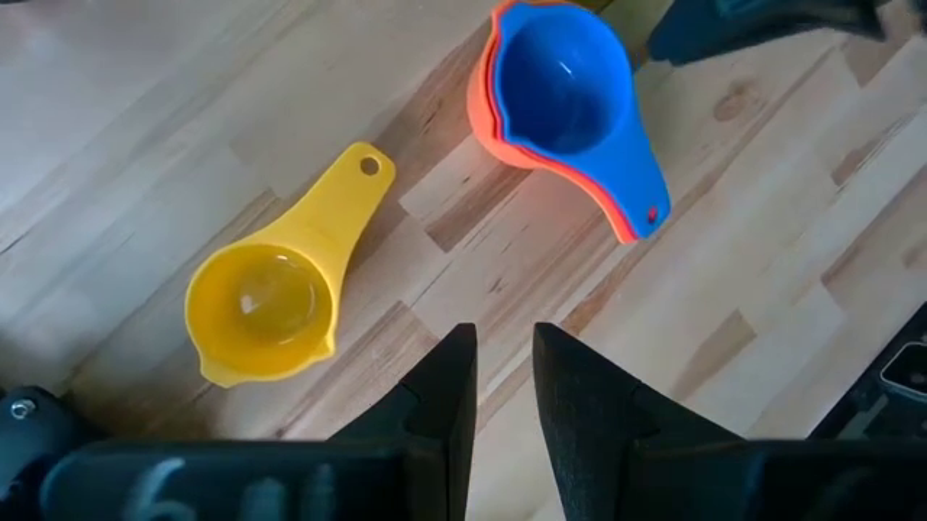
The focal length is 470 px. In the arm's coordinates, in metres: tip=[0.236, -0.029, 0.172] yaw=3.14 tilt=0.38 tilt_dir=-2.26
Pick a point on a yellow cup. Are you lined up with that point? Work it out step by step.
Yellow cup: pixel (275, 290)
Going straight down, the gripper lands at: (410, 279)
Gap right in the image ≈ -0.077 m
Gap up in the image ≈ -0.004 m
Image right, in the arm's axes = (cos(yaw), sin(yaw)) = (cos(3.14), sin(3.14)) = (-1.000, 0.002)
Image up, in the arm's axes = (-sin(yaw), cos(yaw)) = (-0.002, -1.000)
Move = gap right × image right + gap up × image up = -0.077 × (-1.000, 0.002) + (-0.004) × (-0.002, -1.000) = (0.077, 0.004) m
Goal = tip + move = (0.236, -0.029) + (0.077, 0.004) = (0.313, -0.025) m
Distance to move = √(0.077² + 0.004²) = 0.077 m
Lined up (within 0.02 m)? 0.077 ≥ 0.02, so no
